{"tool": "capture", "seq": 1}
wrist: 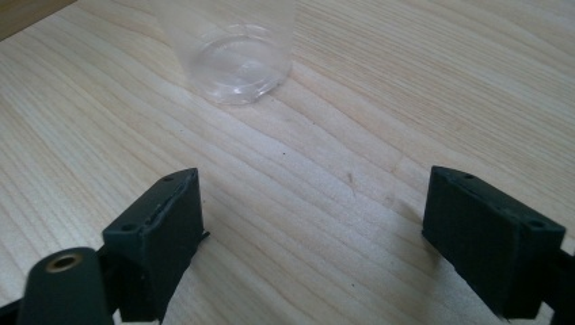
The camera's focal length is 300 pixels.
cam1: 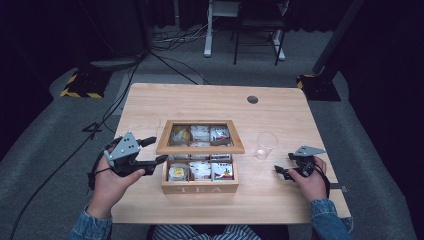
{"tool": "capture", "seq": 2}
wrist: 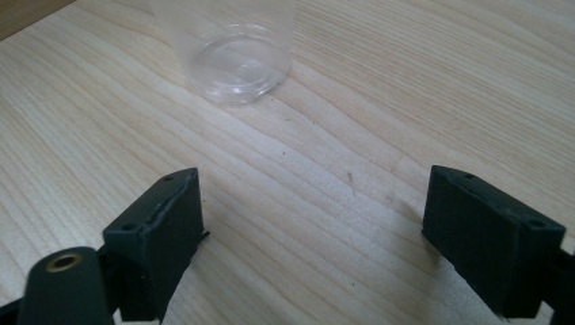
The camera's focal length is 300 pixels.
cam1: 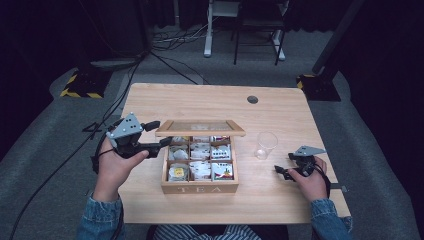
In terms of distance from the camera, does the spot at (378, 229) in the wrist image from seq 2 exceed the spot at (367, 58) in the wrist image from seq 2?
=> No.
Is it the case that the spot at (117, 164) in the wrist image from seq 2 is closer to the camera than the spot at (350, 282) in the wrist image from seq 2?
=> No.
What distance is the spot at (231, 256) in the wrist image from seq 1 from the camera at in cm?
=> 9.8cm.
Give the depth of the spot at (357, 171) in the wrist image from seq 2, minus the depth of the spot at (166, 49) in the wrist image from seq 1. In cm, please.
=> -3.4cm.
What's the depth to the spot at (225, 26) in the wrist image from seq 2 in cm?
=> 11.4cm.
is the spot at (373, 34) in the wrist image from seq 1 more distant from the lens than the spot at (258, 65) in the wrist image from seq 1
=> Yes.
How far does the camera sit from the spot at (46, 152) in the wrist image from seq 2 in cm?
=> 11.8cm.
